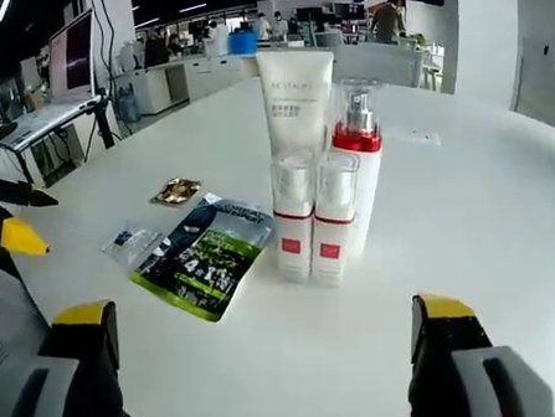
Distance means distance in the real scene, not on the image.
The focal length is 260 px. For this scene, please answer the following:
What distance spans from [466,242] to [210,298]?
28.4 centimetres

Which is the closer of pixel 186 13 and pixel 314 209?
pixel 314 209

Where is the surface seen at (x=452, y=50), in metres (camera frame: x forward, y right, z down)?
(1.786, 1.767, -1.496)

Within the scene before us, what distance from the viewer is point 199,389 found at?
0.155 meters

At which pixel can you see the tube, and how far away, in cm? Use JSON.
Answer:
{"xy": [296, 113], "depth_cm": 19.1}

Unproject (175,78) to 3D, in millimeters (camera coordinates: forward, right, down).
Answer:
(3174, -1438, -1826)

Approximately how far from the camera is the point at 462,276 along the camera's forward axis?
213mm

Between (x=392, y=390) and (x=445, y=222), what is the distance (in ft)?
0.701

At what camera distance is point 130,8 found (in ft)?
9.717

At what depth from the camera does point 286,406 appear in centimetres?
14.5

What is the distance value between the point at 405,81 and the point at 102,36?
4.119 m

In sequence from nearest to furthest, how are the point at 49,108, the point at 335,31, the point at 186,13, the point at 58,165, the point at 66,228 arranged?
1. the point at 66,228
2. the point at 49,108
3. the point at 58,165
4. the point at 335,31
5. the point at 186,13

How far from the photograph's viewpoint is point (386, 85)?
2.910ft

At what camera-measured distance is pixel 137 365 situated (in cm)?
16.5

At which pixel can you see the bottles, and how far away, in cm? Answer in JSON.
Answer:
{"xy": [317, 215], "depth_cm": 18.1}

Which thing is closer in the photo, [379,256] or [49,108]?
[379,256]

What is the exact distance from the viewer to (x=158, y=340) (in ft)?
0.614

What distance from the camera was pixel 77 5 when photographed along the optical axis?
1.307 ft

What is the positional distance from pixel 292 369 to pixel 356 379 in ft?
0.161
